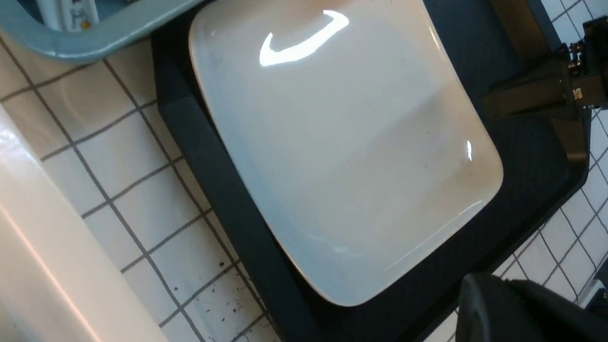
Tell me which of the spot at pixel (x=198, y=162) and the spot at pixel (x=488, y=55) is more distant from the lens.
The spot at pixel (x=488, y=55)
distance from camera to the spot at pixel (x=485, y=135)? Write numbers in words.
Forty-nine centimetres
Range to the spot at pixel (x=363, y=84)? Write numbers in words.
Forty-three centimetres
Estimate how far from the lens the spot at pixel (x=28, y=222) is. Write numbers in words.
Seventeen centimetres
